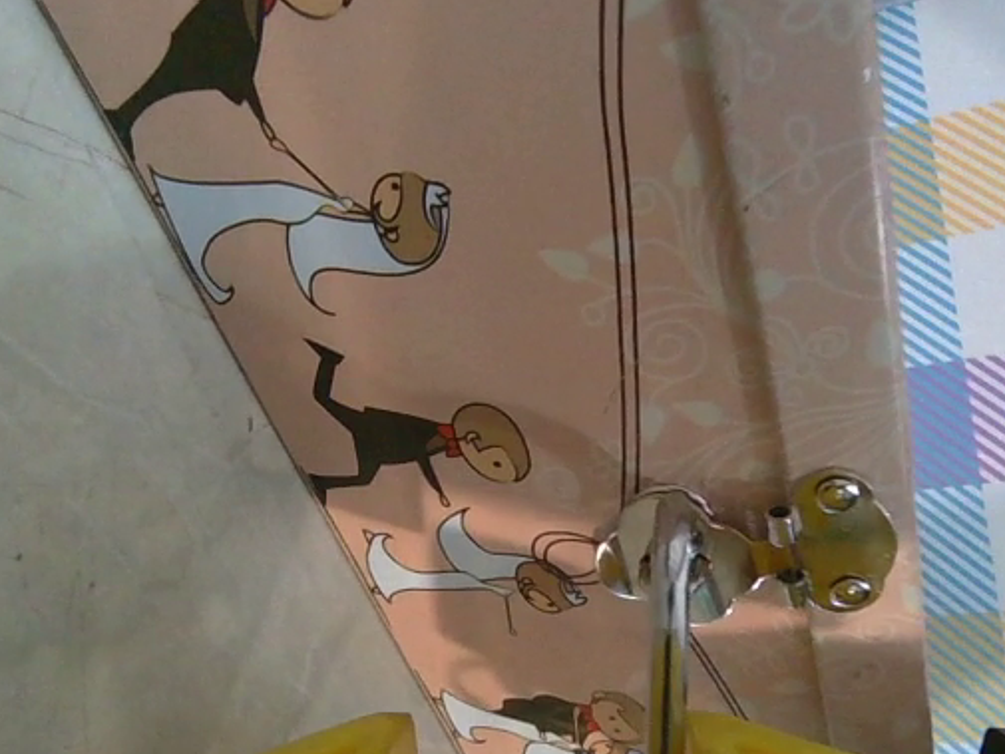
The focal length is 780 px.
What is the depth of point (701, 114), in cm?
7.7
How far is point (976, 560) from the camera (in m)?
0.54
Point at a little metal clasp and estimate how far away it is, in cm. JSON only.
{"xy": [830, 546], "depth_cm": 10.2}
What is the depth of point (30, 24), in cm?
8.6
